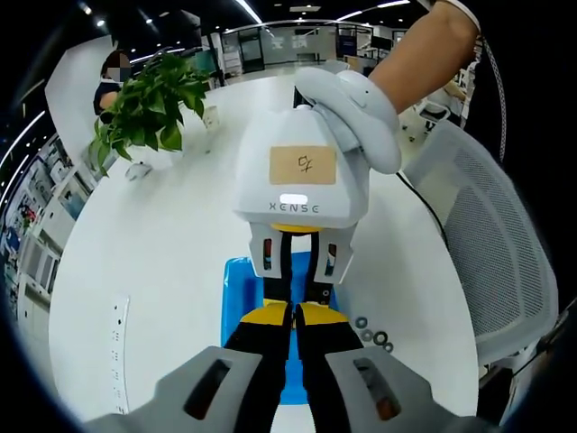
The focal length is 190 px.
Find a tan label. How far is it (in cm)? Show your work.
Pixel: (295, 164)
Opposite edges: (270, 165), (335, 165)
Size in pixels = 335 − 270 = 65 px
True size ≈ 2.7 cm
Distance = focal length × true size ÷ size in pixels = 190 × 2.7 ÷ 65 = 7.9 cm
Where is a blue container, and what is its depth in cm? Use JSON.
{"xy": [243, 295], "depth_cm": 23.1}
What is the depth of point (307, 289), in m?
0.153
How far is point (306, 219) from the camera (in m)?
0.077
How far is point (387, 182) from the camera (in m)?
0.352
